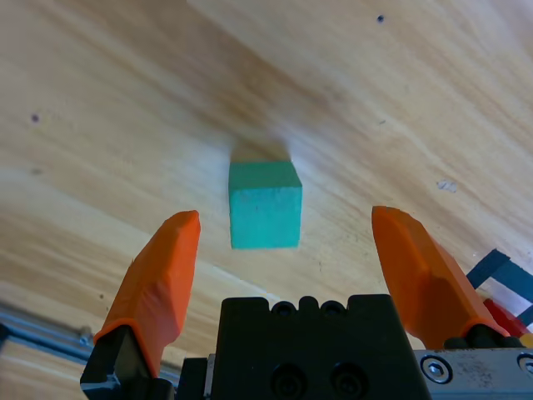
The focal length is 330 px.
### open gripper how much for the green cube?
approximately 3.9 centimeters

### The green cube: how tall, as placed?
approximately 4.1 centimeters

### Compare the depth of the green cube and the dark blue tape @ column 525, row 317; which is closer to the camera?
the green cube

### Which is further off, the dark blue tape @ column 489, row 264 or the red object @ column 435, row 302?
the dark blue tape

